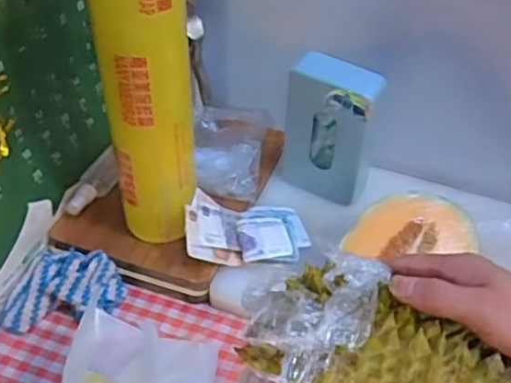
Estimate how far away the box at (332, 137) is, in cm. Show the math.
Endpoints: (341, 59), (313, 194)
True span ≈ 18.1 cm
Span in pixels = √((341 - 313)² + (194 - 59)²) = 138 px
Focal length ≈ 640 px
Distance = focal length · true span / span in pixels = 640 · 18.1 / 138 = 83.9 cm
